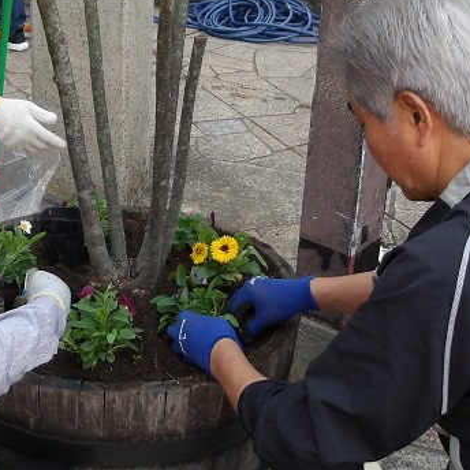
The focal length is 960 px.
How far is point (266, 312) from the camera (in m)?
1.532
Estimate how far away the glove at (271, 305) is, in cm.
158.5
